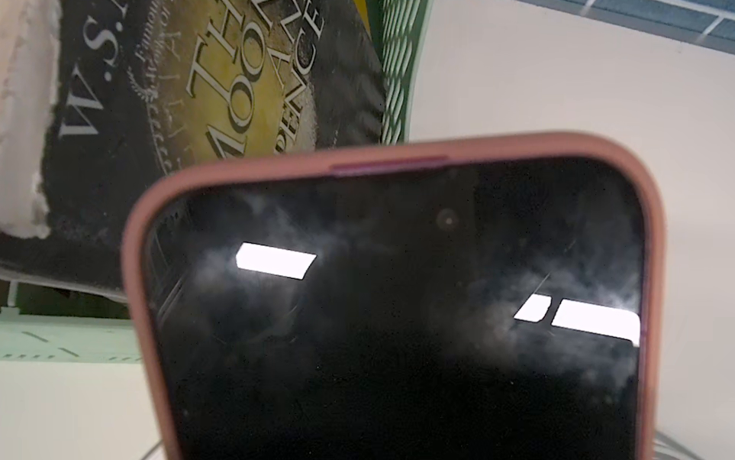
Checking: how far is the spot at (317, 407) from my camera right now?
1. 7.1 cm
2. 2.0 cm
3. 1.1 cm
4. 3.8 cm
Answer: 1
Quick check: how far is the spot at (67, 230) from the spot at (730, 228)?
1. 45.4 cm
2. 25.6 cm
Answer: 1
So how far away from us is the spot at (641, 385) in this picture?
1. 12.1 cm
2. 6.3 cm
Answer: 2
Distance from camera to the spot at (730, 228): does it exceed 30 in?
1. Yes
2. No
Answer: 2
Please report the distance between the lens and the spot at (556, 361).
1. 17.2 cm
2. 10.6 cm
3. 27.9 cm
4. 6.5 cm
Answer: 4
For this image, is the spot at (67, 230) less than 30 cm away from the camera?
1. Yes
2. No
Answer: 1
